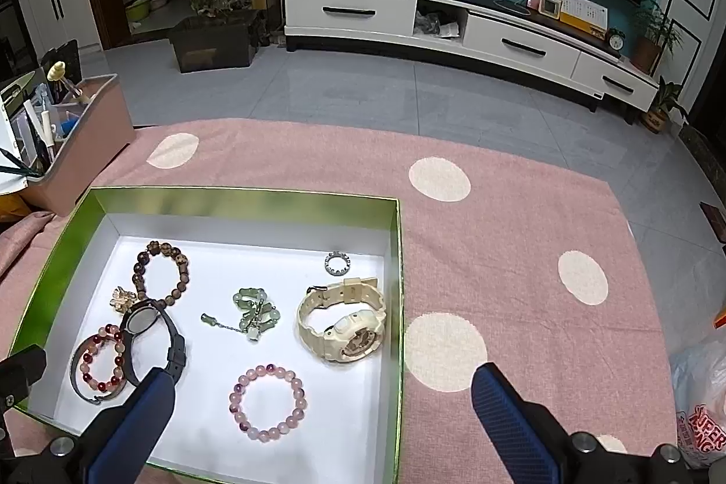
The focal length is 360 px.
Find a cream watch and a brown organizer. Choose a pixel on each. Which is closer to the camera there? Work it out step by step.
Cream watch: at (358, 333), depth ~ 24.0 cm
Brown organizer: at (102, 131), depth ~ 37.0 cm
Depths: 24.0 < 37.0
Answer: cream watch
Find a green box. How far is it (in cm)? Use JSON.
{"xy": [270, 241], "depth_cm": 31.3}
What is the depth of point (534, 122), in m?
1.267
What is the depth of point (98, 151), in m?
0.376
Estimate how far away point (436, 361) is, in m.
0.264
